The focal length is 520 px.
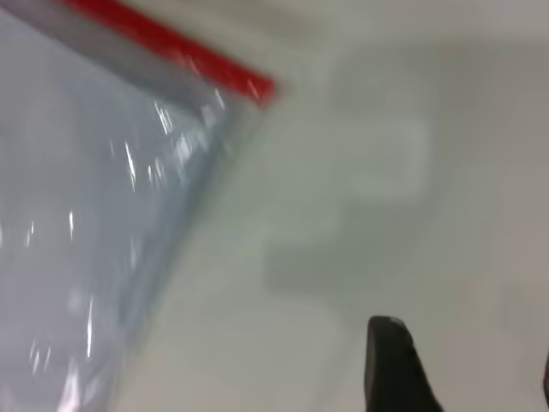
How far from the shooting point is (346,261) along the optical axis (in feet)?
0.715

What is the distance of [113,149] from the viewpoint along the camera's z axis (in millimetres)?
213

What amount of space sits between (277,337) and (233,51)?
12.1 cm

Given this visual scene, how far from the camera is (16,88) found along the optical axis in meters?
0.210

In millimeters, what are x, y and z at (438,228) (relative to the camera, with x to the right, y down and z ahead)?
(68, 7, 212)

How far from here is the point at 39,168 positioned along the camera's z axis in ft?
0.713

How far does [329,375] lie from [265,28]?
0.148 metres

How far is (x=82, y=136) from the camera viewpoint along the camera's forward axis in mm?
213

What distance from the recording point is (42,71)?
20.8 centimetres

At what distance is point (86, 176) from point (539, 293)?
0.193 m

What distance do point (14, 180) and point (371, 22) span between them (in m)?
0.157

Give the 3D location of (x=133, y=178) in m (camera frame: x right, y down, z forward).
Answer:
(-0.056, -0.013, 0.216)

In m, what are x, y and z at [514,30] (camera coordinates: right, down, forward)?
(0.088, -0.065, 0.191)

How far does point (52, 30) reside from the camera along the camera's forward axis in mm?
204

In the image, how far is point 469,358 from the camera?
225mm

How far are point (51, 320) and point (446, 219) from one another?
0.577ft

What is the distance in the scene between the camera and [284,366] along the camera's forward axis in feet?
0.764

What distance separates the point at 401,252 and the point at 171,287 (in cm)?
9.8
